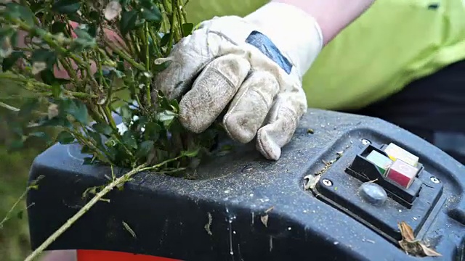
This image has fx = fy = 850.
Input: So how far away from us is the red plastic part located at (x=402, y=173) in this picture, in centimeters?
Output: It's about 70.6 centimeters away.
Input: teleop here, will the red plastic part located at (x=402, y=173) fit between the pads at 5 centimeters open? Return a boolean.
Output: True
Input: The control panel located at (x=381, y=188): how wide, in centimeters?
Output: Best guess: 7.4 centimeters.
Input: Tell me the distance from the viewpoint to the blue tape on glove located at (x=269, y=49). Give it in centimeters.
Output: Roughly 77.6 centimeters.
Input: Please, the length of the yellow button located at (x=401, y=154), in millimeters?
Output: Roughly 32 millimeters at its longest.
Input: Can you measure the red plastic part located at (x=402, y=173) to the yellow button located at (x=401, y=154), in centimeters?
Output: Looks like 5.4 centimeters.
